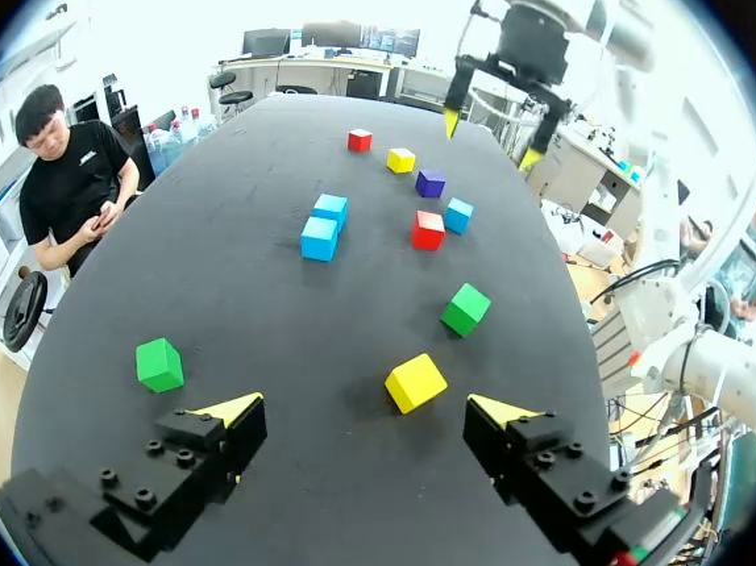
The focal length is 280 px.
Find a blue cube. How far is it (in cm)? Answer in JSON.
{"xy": [318, 238], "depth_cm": 25.4}
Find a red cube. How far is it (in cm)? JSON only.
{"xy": [428, 229], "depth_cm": 28.3}
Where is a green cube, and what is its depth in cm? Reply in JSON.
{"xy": [157, 357], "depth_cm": 16.3}
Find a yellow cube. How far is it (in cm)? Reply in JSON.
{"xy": [414, 381], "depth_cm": 18.3}
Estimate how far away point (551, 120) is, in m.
0.198
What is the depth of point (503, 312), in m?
0.266
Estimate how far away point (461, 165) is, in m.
0.464
